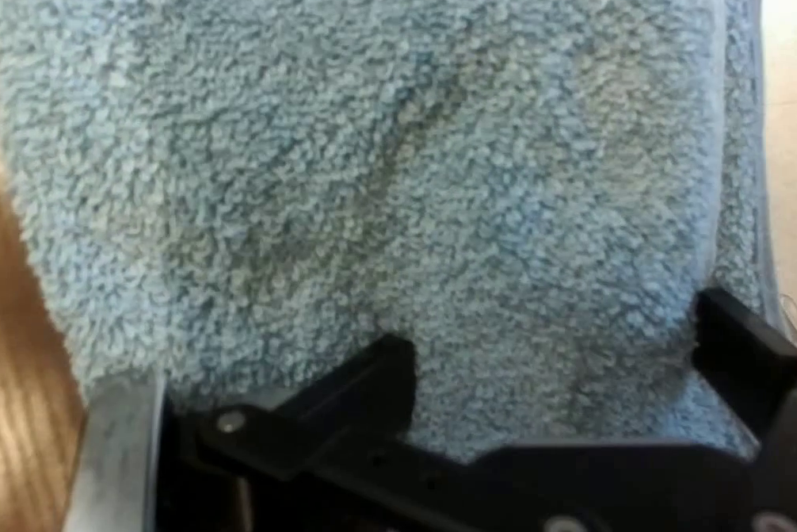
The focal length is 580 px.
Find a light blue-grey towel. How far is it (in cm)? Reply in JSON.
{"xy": [405, 144], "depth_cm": 13.6}
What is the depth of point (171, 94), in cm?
12.2
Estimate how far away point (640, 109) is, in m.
0.14
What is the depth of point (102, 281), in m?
0.12
